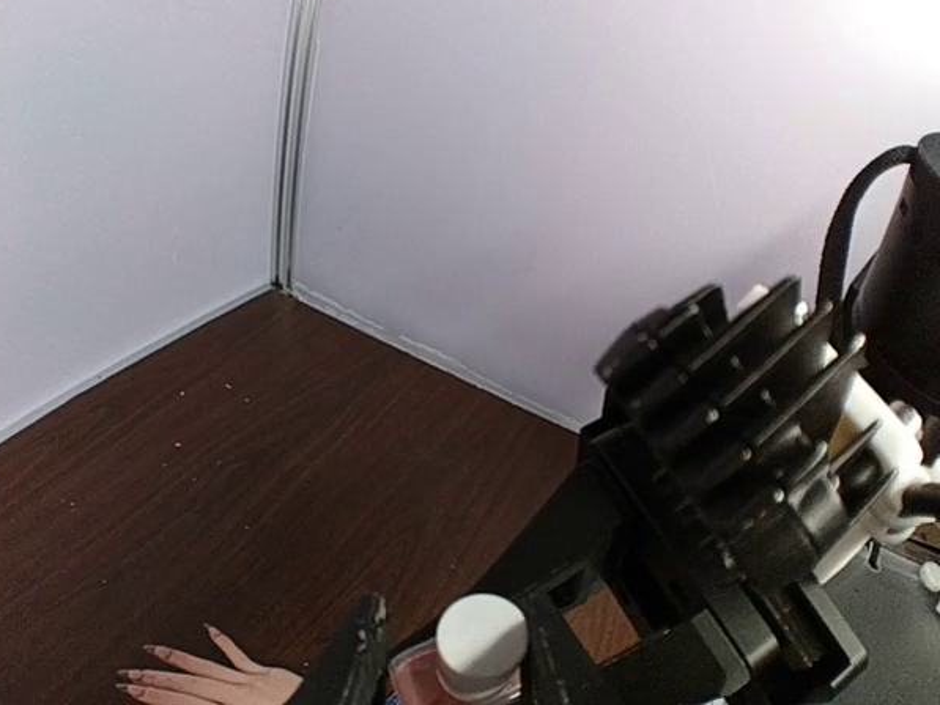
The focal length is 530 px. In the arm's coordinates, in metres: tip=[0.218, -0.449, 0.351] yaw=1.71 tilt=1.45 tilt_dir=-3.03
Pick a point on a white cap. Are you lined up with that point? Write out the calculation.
White cap: at (484, 630)
Going straight down, the gripper lands at: (456, 617)
Gap right in the image ≈ 0.003 m
Gap up in the image ≈ -0.008 m
Image right, in the arm's axes = (cos(yaw), sin(yaw)) = (cos(1.71), sin(1.71)) = (-0.139, 0.990)
Image up, in the arm's axes = (-sin(yaw), cos(yaw)) = (-0.990, -0.139)
Move = gap right × image right + gap up × image up = 0.003 × (-0.139, 0.990) + (-0.008) × (-0.990, -0.139) = (0.008, 0.004) m
Goal = tip + move = (0.218, -0.449) + (0.008, 0.004) = (0.226, -0.445) m
Distance to move = √(0.008² + 0.004²) = 0.009 m
Lined up (within 0.02 m)? 0.009 < 0.02, so yes
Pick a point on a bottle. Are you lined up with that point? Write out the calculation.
Bottle: at (470, 664)
Going straight down, the gripper lands at: (456, 617)
Gap right in the image ≈ 0.000 m
Gap up in the image ≈ -0.014 m
Image right, in the arm's axes = (cos(yaw), sin(yaw)) = (cos(1.71), sin(1.71)) = (-0.139, 0.990)
Image up, in the arm's axes = (-sin(yaw), cos(yaw)) = (-0.990, -0.139)
Move = gap right × image right + gap up × image up = 0.000 × (-0.139, 0.990) + (-0.014) × (-0.990, -0.139) = (0.014, 0.002) m
Goal = tip + move = (0.218, -0.449) + (0.014, 0.002) = (0.232, -0.447) m
Distance to move = √(0.014² + 0.002²) = 0.014 m
Lined up (within 0.02 m)? 0.014 < 0.02, so yes
